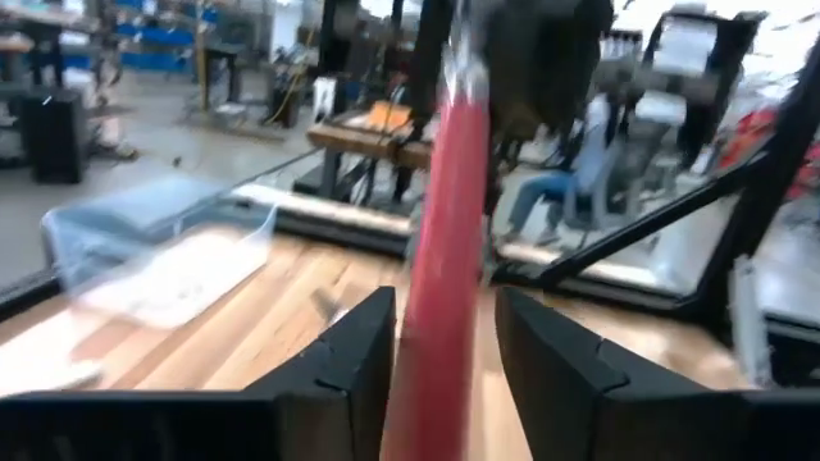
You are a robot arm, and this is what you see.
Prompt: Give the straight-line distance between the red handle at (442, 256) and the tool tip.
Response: 0.015 m

